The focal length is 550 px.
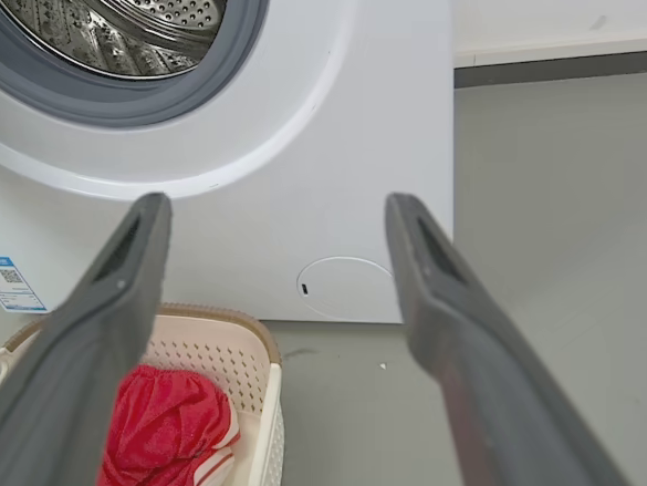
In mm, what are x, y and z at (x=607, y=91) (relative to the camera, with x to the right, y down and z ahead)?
(508, -274, 1011)

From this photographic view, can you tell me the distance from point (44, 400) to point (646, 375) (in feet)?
2.22

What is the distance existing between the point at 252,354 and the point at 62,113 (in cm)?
31.1

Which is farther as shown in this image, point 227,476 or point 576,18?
point 576,18

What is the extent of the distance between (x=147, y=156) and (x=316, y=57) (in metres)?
0.21

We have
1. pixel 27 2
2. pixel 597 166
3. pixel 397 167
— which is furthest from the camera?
pixel 597 166

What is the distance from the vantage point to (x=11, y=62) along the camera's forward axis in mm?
501

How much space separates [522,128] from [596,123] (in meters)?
0.12

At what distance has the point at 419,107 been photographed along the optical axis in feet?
1.50

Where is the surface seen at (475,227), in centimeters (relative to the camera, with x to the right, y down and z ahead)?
(21.4, -2.4, 81.6)

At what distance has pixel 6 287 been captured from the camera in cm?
71.3

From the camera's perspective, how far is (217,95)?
0.49 metres

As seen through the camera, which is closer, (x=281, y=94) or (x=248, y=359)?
(x=281, y=94)

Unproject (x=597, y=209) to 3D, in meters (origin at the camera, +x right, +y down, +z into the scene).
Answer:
(0.380, -0.049, 0.806)

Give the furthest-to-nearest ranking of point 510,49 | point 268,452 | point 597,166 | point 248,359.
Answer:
point 510,49 > point 597,166 > point 248,359 > point 268,452

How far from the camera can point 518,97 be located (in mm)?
1044

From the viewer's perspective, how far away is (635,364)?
634 millimetres

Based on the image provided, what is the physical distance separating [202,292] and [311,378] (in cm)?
16.3

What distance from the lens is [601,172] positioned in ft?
2.83

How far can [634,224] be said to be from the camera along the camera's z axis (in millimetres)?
779

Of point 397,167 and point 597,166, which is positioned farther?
point 597,166

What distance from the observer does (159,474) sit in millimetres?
558

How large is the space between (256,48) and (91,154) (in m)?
0.22
